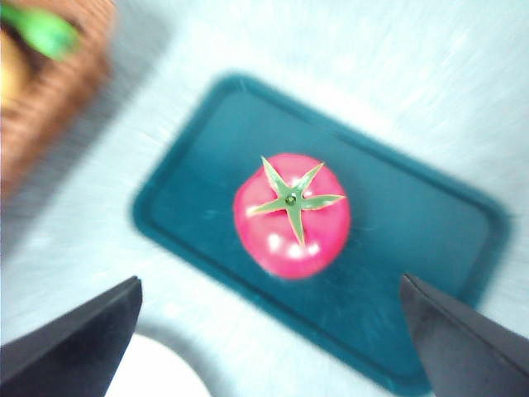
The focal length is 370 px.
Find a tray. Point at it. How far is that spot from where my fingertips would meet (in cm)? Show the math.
Where the fingertips would meet: at (273, 287), depth ≈ 12.3 cm
Tray: at (413, 249), depth ≈ 27.9 cm
Ahead = object depth − fingertip depth = 27.9 − 12.3 = 15.6 cm
Right of the fingertips ≈ 10.5 cm
Down from the fingertips ≈ 0.9 cm
Total distance = √(ahead² + right² + down²) = √(15.6² + 10.5² + 0.9²) = 18.8 cm
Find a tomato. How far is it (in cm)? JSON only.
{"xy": [291, 215], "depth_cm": 22.1}
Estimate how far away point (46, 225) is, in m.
0.31
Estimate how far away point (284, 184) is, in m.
0.23
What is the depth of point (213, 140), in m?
0.31
